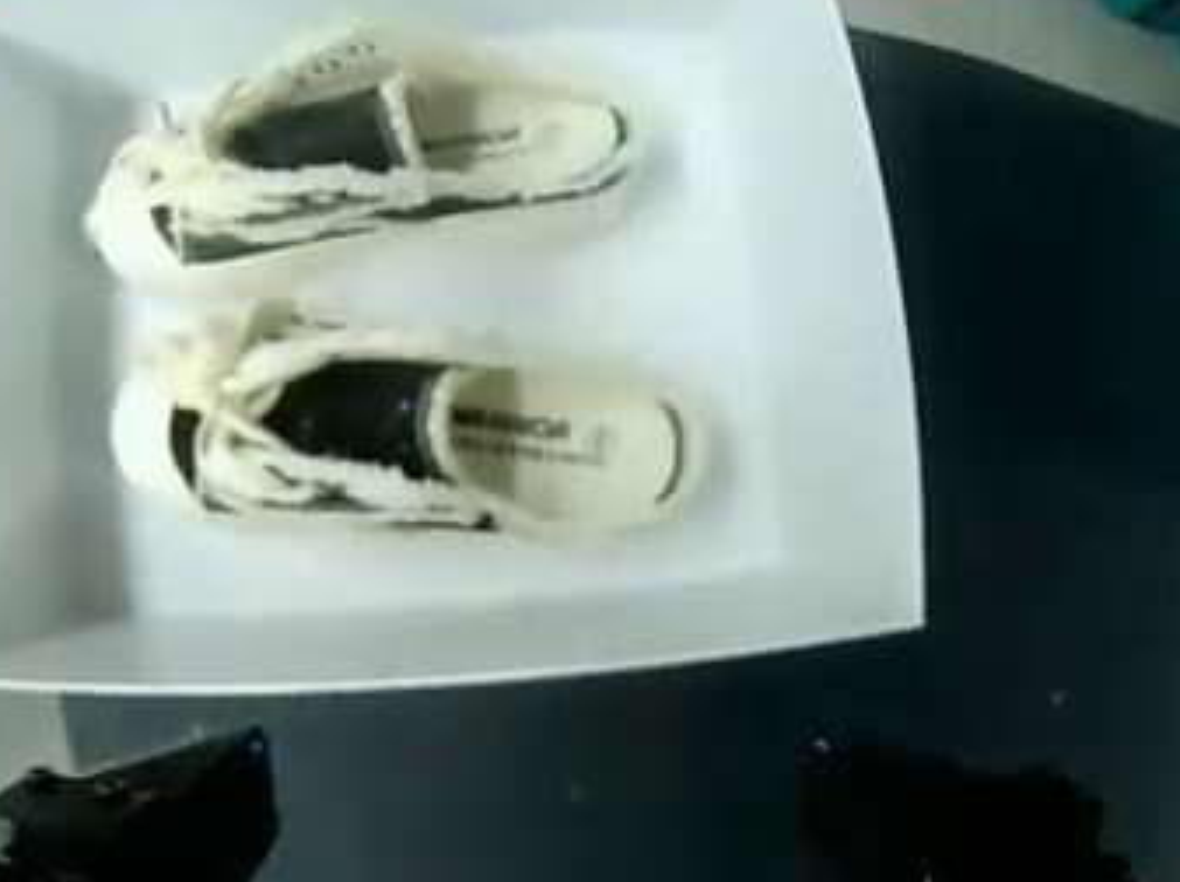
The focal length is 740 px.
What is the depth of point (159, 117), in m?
0.334
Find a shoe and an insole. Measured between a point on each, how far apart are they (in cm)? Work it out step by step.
Shoe: at (292, 421), depth: about 28.2 cm
Insole: at (572, 446), depth: about 31.0 cm
Offset in the image plane: about 11.2 cm
Depth offset = 31.0 - 28.2 = 2.8 cm
Total distance = sqrt(offset in the image plane^2 + depth offset^2) = sqrt(11.2^2 + 2.8^2) = 11.5 cm
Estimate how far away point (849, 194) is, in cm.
22.4
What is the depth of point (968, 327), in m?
0.348
